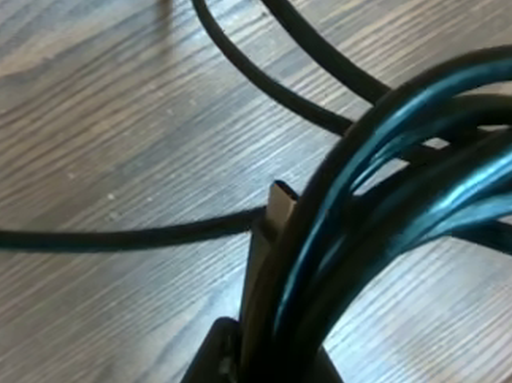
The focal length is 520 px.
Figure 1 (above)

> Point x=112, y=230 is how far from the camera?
27.8 centimeters
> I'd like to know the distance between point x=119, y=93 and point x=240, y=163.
7.2 centimeters
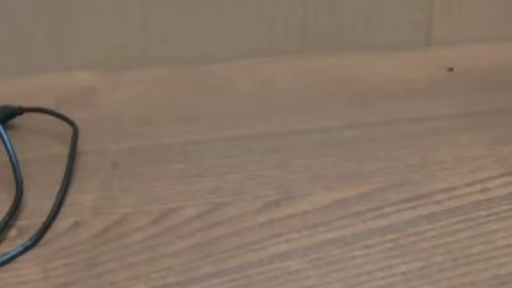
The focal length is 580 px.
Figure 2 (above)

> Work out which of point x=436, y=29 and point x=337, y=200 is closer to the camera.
Point x=337, y=200
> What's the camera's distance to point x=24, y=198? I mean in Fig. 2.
42.3 centimeters
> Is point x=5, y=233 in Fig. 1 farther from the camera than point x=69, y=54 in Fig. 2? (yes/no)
No
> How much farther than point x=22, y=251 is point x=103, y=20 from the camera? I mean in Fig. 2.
21.8 centimeters
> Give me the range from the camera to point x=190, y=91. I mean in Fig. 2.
56.2 centimeters
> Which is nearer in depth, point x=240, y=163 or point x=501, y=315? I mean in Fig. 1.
Point x=240, y=163
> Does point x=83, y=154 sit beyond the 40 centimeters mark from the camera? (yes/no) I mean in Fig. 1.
No
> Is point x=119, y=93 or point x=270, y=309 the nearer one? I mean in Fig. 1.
Point x=270, y=309
